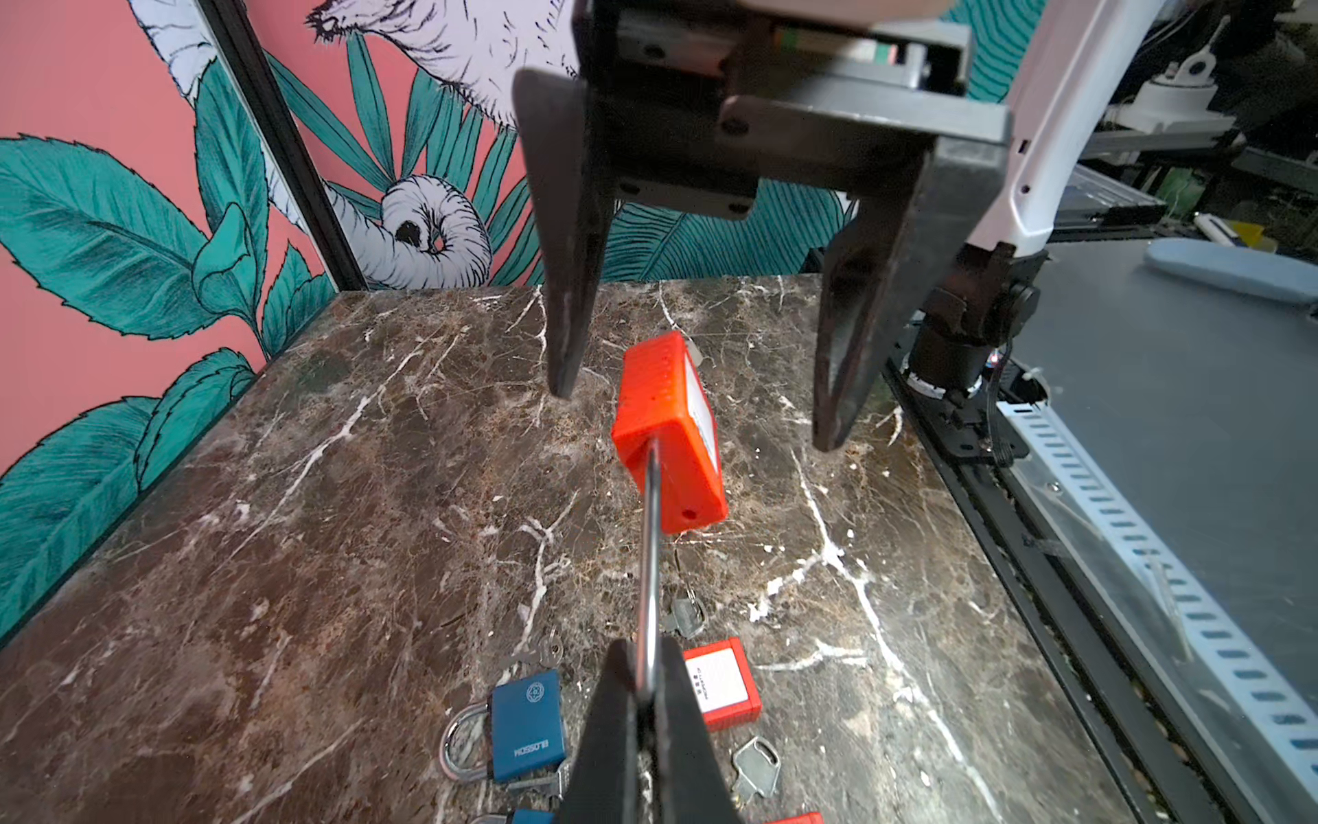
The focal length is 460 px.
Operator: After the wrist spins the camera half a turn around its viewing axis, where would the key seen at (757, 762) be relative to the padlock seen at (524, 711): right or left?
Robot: Left
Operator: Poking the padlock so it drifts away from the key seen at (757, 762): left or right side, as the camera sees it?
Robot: Right
